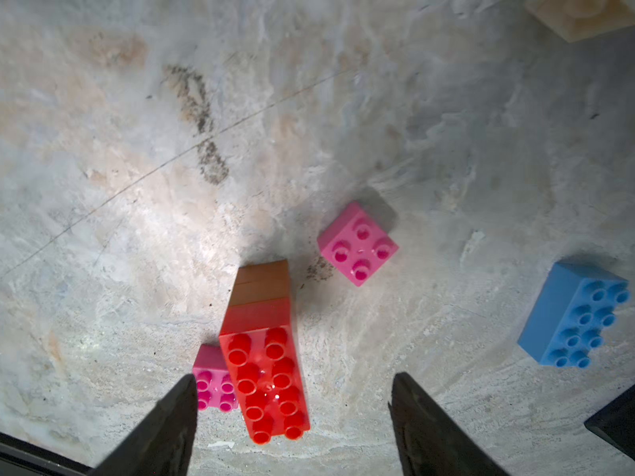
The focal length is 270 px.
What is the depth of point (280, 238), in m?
0.16
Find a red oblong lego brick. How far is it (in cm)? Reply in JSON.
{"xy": [265, 371], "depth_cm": 12.2}
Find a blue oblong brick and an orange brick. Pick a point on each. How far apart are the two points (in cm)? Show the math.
Blue oblong brick: at (575, 315), depth ~ 16.5 cm
Orange brick: at (260, 282), depth ~ 14.8 cm
Difference across the image ~ 19.4 cm
Depth difference = 16.5 - 14.8 = 1.7 cm
Straight-line distance = sqrt(difference across the image**2 + depth difference**2) = sqrt(19.4**2 + 1.7**2) = 19.5 cm
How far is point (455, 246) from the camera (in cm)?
17.0
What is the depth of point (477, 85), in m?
0.14
